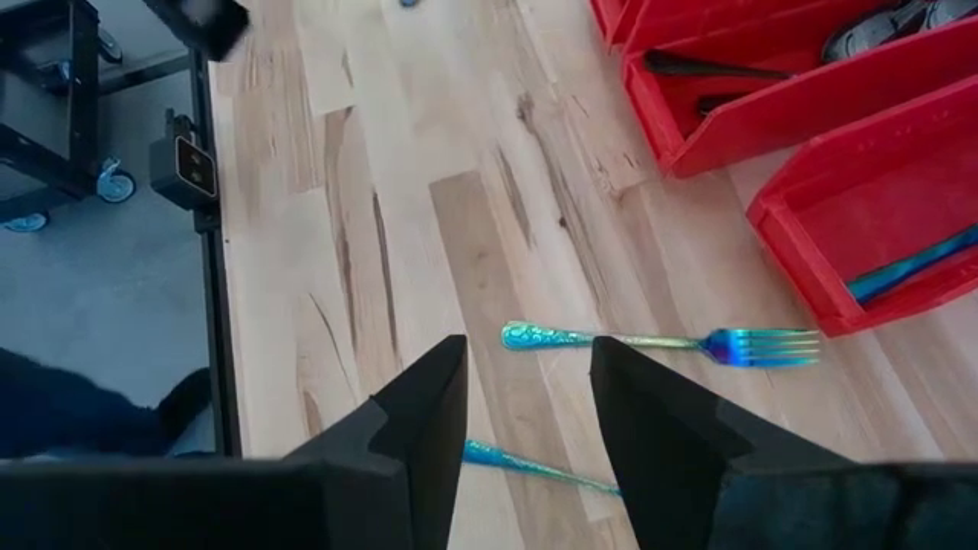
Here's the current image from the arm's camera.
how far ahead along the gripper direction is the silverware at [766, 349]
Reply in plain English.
Roughly 7.6 in ahead of the tips.

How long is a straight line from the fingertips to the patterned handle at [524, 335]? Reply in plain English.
9.9 in in a straight line.

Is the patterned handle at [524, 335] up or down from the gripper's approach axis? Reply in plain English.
Move the gripper down.

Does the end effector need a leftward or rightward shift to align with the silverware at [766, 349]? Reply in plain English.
Right, no doubt.

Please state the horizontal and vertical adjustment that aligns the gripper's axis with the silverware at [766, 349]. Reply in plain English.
Shift 6.9 in right and 4.2 in down.

